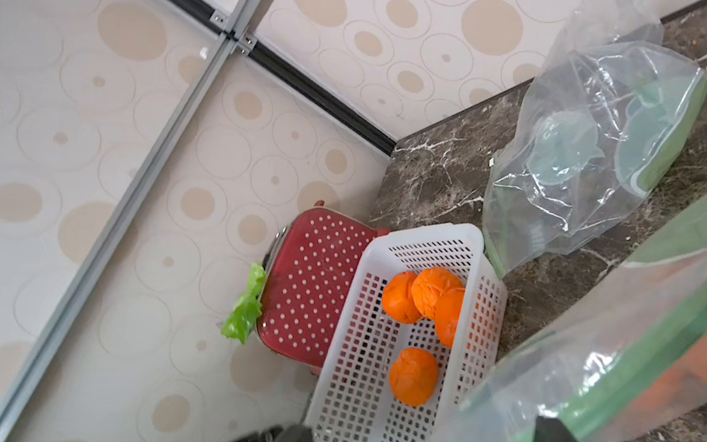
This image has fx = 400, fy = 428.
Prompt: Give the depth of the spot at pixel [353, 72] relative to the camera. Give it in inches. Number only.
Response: 34.3

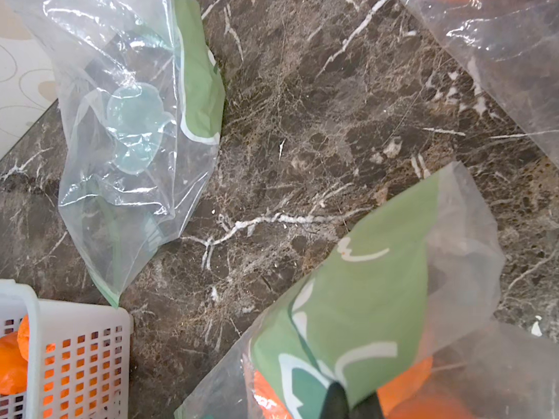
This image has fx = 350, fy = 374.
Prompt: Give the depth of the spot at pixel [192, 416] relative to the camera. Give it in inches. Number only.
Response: 14.5

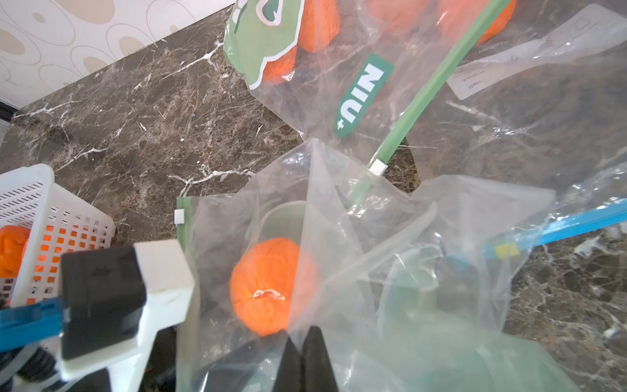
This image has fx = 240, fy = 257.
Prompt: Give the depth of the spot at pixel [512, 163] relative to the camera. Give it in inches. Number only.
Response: 8.9

